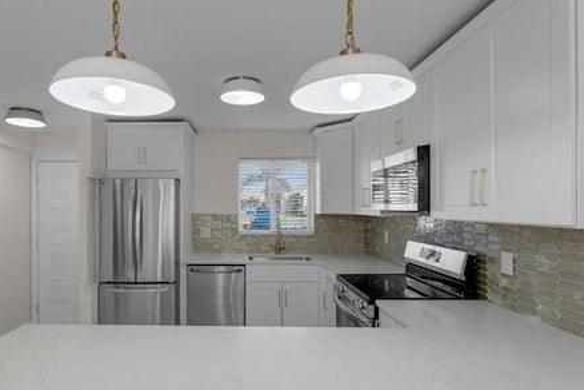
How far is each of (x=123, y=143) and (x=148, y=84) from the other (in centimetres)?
286

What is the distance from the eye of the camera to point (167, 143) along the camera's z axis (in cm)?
350

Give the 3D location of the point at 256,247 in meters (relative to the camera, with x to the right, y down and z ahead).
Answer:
(-0.45, 0.63, 4.22)

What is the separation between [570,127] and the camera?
4.16 ft

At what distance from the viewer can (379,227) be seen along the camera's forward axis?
13.1 ft

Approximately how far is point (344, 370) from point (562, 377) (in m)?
0.67

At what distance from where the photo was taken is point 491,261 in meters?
2.20

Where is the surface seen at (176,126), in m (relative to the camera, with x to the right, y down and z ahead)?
(-1.20, -0.71, 3.51)

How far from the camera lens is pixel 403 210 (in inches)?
94.1

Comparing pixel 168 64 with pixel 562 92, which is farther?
pixel 168 64

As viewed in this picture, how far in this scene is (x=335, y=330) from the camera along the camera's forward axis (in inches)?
57.8

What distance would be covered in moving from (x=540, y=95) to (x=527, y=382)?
0.94 m

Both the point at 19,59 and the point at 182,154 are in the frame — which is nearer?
the point at 19,59

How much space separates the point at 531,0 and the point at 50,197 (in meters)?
4.88

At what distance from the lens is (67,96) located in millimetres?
1030

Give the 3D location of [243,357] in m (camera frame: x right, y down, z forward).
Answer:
(-0.17, 0.54, 1.16)

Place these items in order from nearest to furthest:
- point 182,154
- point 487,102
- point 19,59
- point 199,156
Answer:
1. point 487,102
2. point 19,59
3. point 182,154
4. point 199,156

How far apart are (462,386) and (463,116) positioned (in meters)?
1.22

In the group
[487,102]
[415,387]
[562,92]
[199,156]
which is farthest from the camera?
[199,156]

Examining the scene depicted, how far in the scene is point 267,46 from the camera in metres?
2.00

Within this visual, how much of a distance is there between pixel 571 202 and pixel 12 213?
490 centimetres

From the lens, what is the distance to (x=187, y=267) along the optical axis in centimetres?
344

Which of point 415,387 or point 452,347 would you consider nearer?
point 415,387
